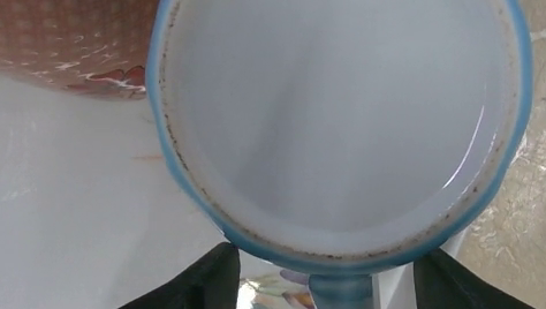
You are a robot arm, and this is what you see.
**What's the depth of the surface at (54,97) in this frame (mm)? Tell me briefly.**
204 mm from the camera.

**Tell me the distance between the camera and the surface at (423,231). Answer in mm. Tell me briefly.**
Roughly 96 mm.

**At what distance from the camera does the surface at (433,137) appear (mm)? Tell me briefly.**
95 mm.

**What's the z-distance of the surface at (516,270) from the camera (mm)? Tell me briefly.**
The surface at (516,270) sits about 185 mm away.

